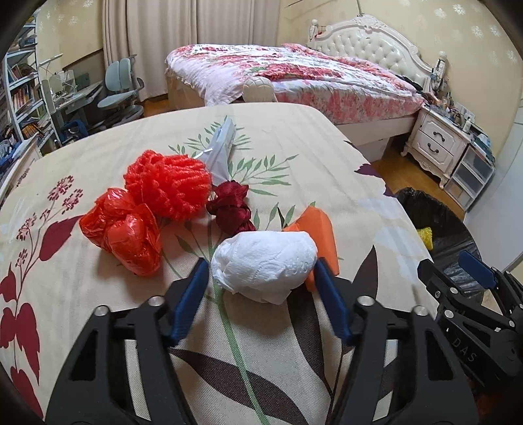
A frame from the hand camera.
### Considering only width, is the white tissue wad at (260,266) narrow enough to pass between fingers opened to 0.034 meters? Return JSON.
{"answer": false}

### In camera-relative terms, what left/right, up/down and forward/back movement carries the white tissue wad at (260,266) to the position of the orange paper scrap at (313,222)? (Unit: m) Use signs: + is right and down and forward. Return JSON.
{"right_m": 0.037, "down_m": -0.018, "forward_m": 0.048}

